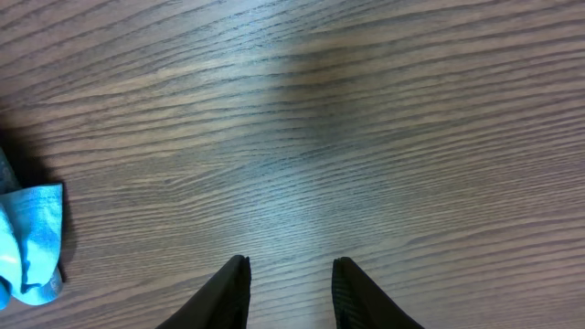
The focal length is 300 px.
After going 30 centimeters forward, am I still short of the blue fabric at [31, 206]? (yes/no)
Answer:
no
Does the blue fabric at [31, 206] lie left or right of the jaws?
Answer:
left
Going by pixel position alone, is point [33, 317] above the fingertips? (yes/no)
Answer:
no
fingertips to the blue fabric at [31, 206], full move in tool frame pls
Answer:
left: 18.8 centimeters; down: 4.6 centimeters; forward: 10.8 centimeters
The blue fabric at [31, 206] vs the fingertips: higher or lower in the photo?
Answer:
higher
